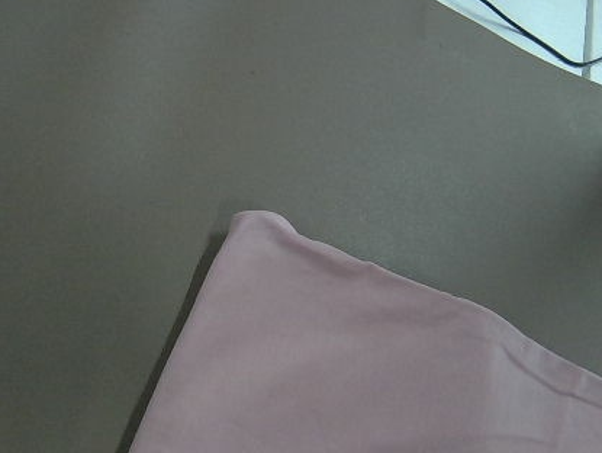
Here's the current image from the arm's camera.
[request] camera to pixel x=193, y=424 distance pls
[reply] 247 millimeters
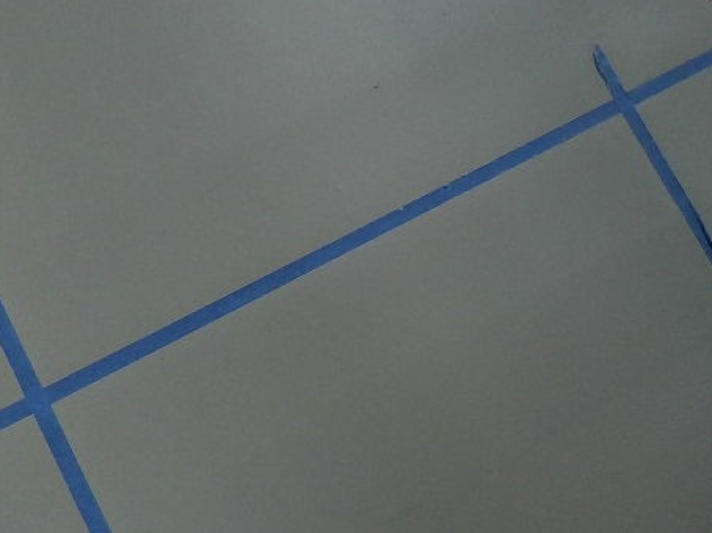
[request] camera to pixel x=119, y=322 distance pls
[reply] 418 millimeters
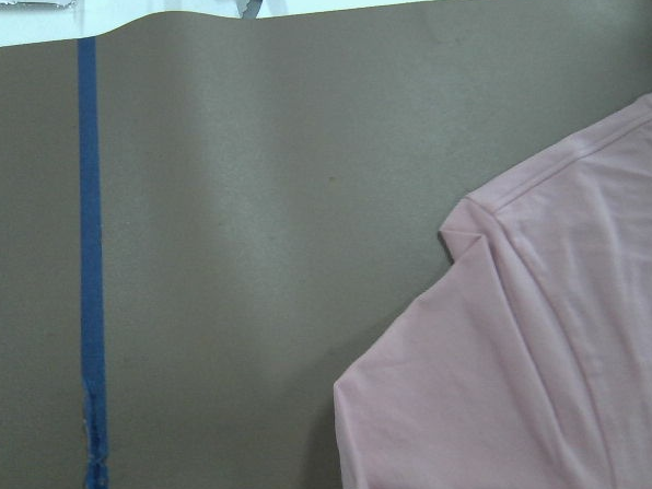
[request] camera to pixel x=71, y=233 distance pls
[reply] 246 millimeters
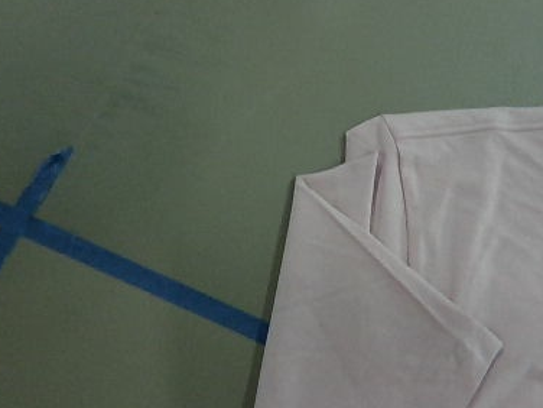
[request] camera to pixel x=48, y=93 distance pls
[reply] 340 millimeters
